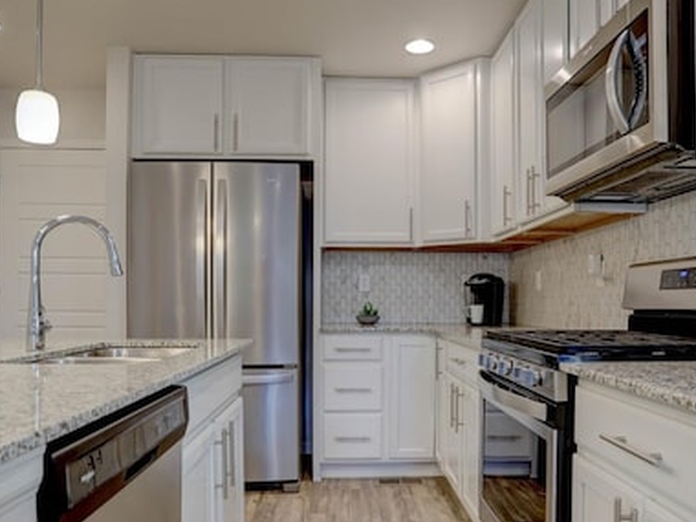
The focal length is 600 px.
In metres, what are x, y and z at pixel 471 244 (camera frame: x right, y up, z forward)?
(0.73, 0.09, 3.46)

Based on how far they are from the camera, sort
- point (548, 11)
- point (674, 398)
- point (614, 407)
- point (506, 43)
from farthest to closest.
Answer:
point (506, 43) → point (548, 11) → point (614, 407) → point (674, 398)

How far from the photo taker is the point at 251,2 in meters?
2.95

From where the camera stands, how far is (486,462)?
6.78 feet

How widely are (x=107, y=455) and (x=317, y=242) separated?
2.73 metres

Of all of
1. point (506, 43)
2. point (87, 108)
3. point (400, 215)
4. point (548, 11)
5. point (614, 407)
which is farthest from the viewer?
point (87, 108)

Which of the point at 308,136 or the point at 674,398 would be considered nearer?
the point at 674,398

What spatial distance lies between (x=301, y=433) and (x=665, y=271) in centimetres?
239

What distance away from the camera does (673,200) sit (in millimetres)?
2050

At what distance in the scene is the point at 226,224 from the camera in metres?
3.37

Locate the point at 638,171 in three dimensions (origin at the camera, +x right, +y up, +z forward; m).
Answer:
(0.84, 0.26, 1.70)

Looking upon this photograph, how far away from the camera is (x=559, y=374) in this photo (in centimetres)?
144

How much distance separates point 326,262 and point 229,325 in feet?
2.93

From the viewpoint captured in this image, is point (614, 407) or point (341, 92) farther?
point (341, 92)

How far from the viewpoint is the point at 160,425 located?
1.19 metres

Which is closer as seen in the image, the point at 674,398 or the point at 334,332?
the point at 674,398

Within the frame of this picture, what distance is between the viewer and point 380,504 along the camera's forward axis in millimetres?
2998

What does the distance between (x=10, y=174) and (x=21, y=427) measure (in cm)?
418

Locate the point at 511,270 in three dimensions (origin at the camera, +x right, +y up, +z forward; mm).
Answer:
(1084, -63, 3872)

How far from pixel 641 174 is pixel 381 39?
191cm

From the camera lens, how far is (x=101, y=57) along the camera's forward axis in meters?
3.70

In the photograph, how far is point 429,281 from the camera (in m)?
3.94

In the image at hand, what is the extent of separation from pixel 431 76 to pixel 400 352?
1677 mm
